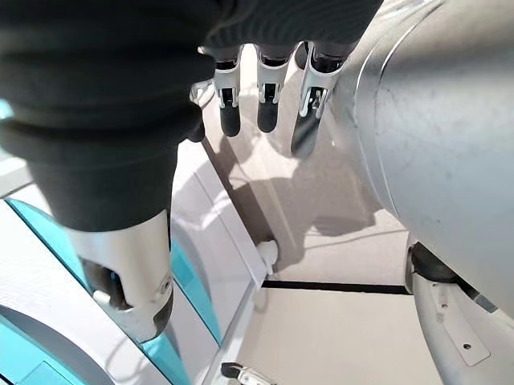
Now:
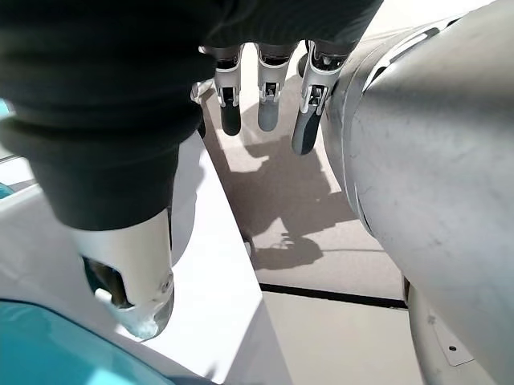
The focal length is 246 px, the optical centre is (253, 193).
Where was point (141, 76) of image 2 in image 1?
on the gripper
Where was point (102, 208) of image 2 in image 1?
on the gripper
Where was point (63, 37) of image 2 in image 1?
on the gripper
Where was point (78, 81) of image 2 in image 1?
on the gripper
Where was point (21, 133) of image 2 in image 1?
on the gripper
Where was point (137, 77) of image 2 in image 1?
on the gripper
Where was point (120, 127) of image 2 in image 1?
on the gripper
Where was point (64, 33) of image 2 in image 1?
on the gripper
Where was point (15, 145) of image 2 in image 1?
on the gripper
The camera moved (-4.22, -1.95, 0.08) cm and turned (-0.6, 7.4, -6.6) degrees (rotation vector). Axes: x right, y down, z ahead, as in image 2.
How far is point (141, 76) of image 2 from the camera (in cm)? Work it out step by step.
Same point in image 1: it moves with the camera, so can't triangulate
Estimated depth ≈ 4.4 cm
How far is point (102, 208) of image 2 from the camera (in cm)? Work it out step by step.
Same point in image 1: it moves with the camera, so can't triangulate
Estimated depth ≈ 5.5 cm
